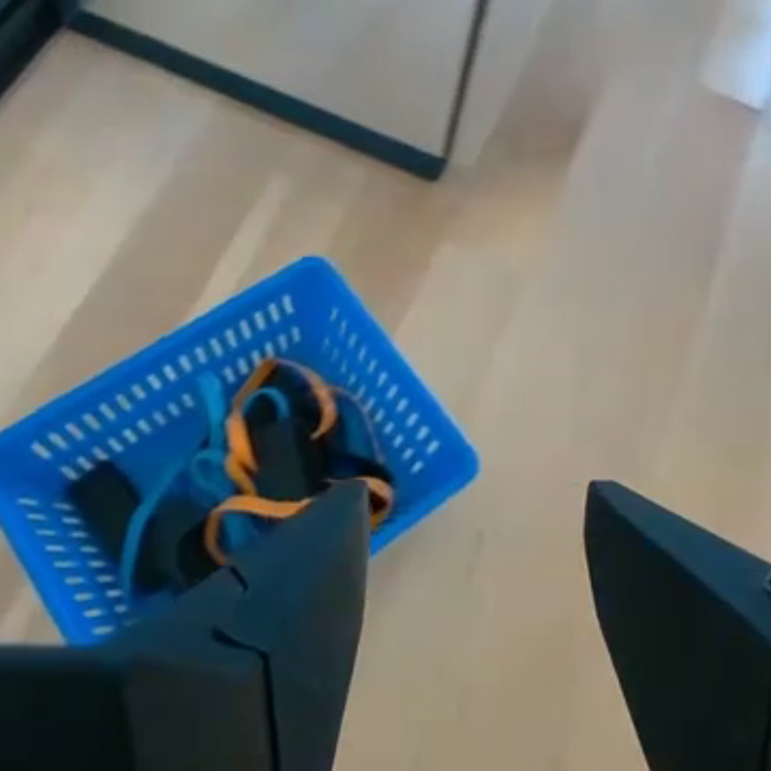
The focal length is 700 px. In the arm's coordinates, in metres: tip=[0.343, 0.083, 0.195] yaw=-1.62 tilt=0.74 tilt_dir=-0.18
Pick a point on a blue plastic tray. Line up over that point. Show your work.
Blue plastic tray: pixel (223, 463)
Where the gripper would land: (381, 613)
Gap right in the picture ≈ -0.068 m
Gap up in the picture ≈ 0.056 m
Picture right, in the arm's axes = (cos(yaw), sin(yaw)) = (cos(-1.62), sin(-1.62)) = (-0.049, -0.999)
Picture up, in the arm's axes = (-sin(yaw), cos(yaw)) = (0.999, -0.049)
Move = gap right × picture right + gap up × picture up = -0.068 × (-0.049, -0.999) + 0.056 × (0.999, -0.049) = (0.059, 0.065) m
New position = tip + move = (0.343, 0.083) + (0.059, 0.065) = (0.402, 0.148) m
Length of the move = √(0.059² + 0.065²) = 0.088 m
Lined up before moving (within 0.02 m)? 0.088 ≥ 0.02, so no
